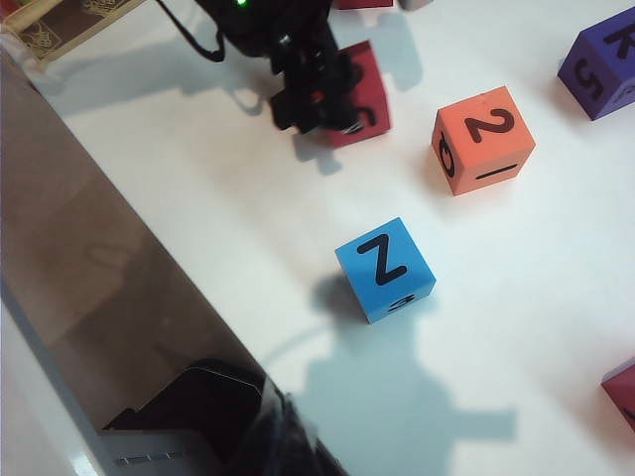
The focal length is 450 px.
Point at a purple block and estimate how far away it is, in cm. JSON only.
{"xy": [596, 71], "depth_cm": 33.0}
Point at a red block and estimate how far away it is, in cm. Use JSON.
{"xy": [369, 94], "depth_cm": 33.0}
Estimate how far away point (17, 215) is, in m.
1.272
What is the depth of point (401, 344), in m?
0.328
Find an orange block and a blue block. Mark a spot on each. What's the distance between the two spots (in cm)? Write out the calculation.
Orange block: at (483, 143), depth ≈ 31.1 cm
Blue block: at (384, 267), depth ≈ 29.6 cm
Gap in the image plane ≈ 11.0 cm
Depth gap = 31.1 − 29.6 = 1.5 cm
Straight-line distance = √(gap in the image plane² + depth gap²) = √(11.0² + 1.5²) = 11.1 cm
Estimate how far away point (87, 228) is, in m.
1.225
